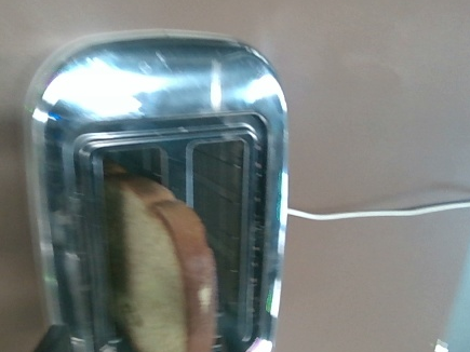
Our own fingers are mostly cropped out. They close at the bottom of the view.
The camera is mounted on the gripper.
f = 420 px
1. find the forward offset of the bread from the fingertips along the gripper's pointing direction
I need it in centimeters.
Ignoring sideways offset, the bread is ahead of the fingertips along the approach axis by 5.8cm.
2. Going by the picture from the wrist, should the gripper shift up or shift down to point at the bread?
To line up on the bread, the camera view shows the gripper should go up.
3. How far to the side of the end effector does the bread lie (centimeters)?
The lateral offset of the bread from the gripper fingertips is 0.1cm to the right.
